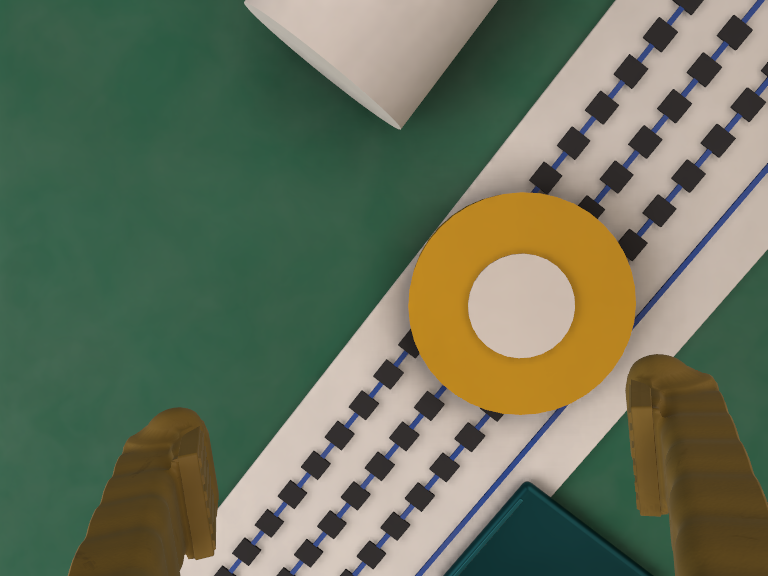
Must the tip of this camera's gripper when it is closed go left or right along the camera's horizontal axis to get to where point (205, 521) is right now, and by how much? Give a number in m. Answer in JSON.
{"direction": "left", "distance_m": 0.064}

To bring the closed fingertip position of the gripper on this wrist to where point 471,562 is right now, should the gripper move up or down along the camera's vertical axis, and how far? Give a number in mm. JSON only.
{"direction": "down", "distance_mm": 109}

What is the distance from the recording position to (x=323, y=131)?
0.368 metres

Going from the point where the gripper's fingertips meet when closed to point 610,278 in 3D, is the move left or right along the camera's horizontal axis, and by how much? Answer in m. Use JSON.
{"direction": "right", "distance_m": 0.108}

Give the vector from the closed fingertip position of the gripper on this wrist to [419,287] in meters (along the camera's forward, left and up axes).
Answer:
(0.122, -0.008, 0.052)

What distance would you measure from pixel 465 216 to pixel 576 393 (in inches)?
4.44

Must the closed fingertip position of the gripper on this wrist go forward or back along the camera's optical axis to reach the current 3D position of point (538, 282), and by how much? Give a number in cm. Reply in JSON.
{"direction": "forward", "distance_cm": 11.6}

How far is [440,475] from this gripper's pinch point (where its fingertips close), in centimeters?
16.7

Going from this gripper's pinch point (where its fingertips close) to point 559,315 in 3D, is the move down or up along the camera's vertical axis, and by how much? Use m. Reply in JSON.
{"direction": "up", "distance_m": 0.037}

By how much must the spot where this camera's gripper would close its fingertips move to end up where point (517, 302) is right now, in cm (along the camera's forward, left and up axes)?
(11.8, -5.9, 4.4)

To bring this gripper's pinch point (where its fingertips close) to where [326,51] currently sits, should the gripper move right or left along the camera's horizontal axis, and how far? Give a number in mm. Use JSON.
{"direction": "left", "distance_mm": 35}

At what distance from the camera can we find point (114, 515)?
0.519 feet

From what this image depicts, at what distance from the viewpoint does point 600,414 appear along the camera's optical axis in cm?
37.4

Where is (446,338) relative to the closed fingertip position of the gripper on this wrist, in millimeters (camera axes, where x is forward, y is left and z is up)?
(125, -22, 25)

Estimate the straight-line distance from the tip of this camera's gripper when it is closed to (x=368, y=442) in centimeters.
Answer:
16.4

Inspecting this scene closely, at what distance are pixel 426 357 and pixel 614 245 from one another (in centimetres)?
11.5

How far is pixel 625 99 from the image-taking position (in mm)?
352

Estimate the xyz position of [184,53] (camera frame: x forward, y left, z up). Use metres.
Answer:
(0.368, 0.113, 0.132)

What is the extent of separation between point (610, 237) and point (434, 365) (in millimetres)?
115

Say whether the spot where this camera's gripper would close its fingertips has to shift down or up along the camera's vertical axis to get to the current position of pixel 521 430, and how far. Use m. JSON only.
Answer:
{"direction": "down", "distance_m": 0.031}
